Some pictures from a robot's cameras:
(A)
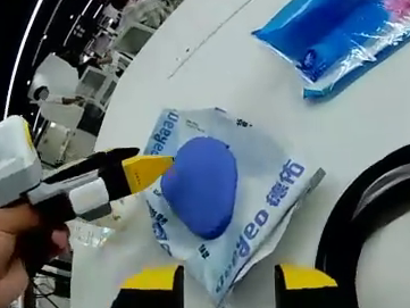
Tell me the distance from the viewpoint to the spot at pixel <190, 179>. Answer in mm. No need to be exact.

211

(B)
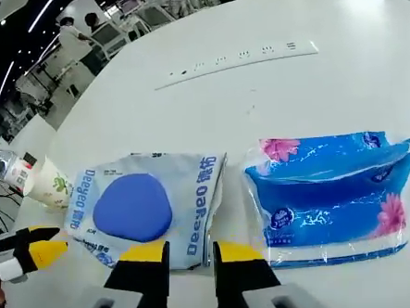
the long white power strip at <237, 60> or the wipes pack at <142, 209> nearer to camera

wipes pack

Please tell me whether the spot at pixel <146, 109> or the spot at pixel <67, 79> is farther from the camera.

spot at pixel <67, 79>

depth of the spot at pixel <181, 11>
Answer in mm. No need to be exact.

1729

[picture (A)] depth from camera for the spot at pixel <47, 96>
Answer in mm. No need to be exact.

2891

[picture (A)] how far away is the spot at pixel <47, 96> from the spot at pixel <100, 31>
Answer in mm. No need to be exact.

1221

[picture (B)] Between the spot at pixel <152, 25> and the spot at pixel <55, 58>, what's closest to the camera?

spot at pixel <152, 25>

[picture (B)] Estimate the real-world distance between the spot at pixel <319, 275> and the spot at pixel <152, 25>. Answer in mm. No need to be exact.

2383

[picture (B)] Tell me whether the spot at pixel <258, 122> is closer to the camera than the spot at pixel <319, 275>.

no

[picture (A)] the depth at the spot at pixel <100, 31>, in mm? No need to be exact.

3027

